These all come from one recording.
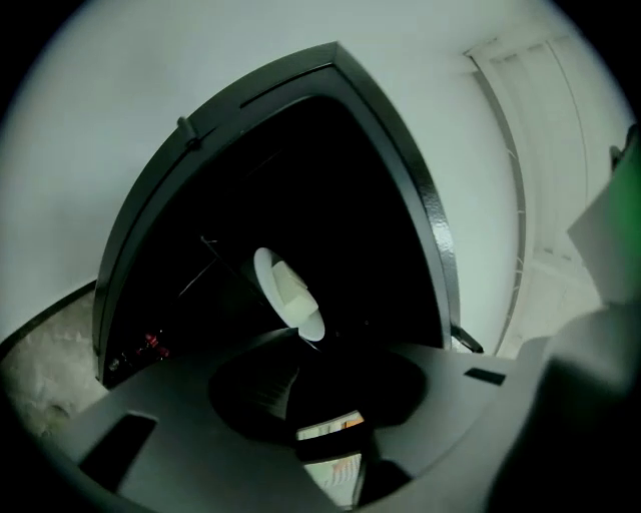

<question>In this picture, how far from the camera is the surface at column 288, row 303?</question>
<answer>approximately 16.0 cm</answer>
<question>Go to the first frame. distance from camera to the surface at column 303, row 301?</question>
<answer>approximately 17.4 cm</answer>
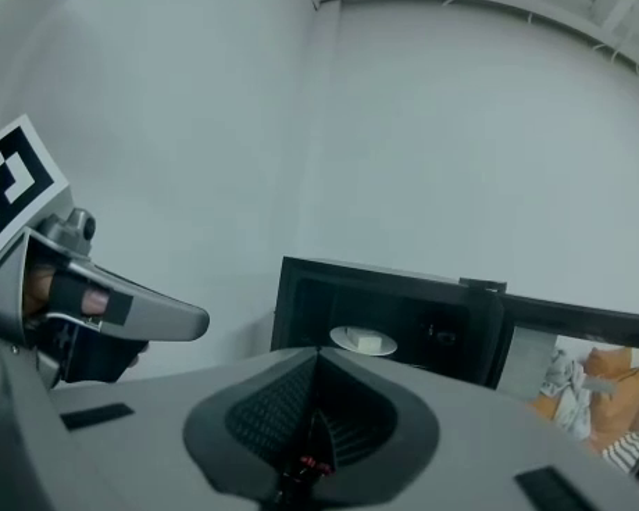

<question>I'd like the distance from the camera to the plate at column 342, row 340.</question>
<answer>approximately 43.7 cm</answer>
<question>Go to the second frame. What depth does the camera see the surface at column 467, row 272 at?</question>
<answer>approximately 66.7 cm</answer>
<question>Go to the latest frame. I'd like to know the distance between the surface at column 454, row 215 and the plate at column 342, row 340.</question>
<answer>approximately 61.5 cm</answer>
